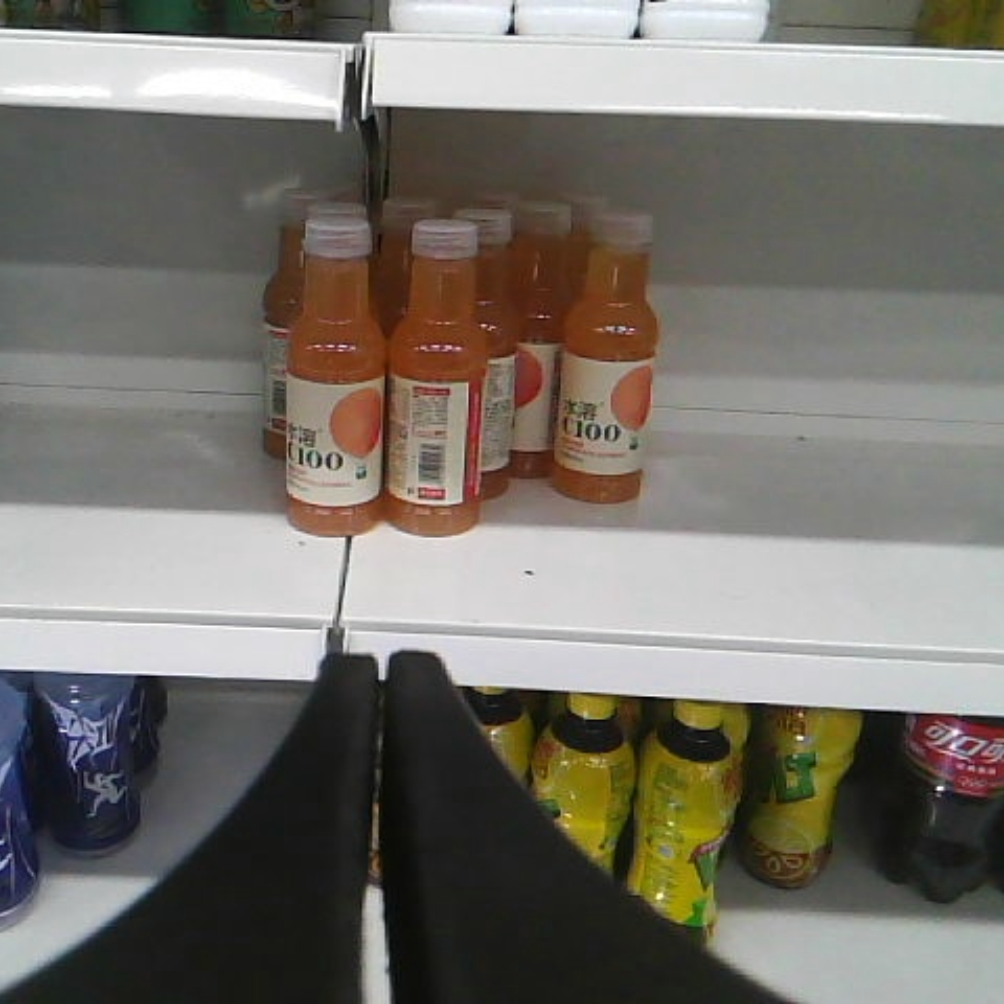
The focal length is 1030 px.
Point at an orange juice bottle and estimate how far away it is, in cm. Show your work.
Position in the image: (335, 356)
Endpoints: (336, 218), (336, 534)
Size in the image = 534 − 218 = 316 px
Real size ≈ 19.6 cm
Depth = focal length × real size ÷ size in the image = 1030 × 19.6 ÷ 316 = 63.9 cm
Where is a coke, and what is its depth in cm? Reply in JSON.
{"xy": [959, 762], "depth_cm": 73.5}
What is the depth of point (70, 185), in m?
0.819
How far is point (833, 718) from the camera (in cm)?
73.0
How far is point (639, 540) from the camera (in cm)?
67.2
